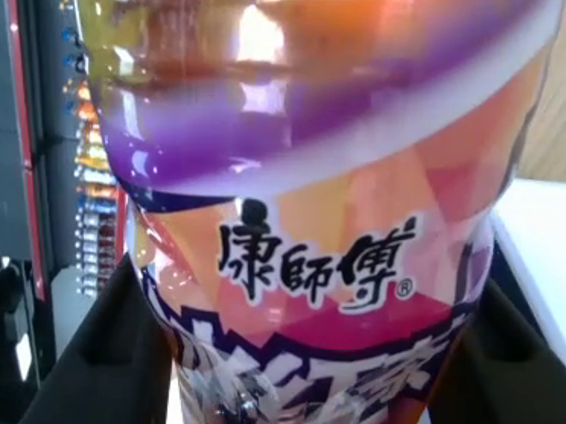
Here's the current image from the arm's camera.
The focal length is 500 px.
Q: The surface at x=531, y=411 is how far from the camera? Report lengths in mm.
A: It's about 73 mm away.
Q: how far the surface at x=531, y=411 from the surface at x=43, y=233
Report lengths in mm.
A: They're about 2157 mm apart.
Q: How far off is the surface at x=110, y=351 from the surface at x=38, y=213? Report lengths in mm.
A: It comes to 2060 mm.
